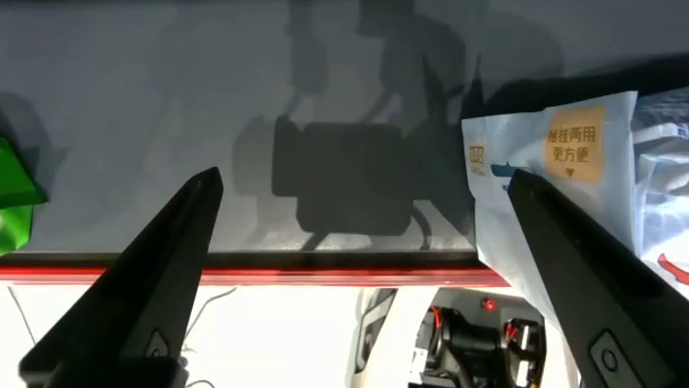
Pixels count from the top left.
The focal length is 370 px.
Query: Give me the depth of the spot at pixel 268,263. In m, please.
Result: 0.201 m
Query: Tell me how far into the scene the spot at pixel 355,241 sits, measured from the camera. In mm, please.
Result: 197 mm
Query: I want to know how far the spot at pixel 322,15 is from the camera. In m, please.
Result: 0.188 m
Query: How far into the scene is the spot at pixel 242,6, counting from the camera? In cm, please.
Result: 19.0 cm
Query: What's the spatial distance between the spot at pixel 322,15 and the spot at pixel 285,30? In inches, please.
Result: 0.8 in
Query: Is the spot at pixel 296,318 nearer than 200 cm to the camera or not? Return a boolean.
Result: true
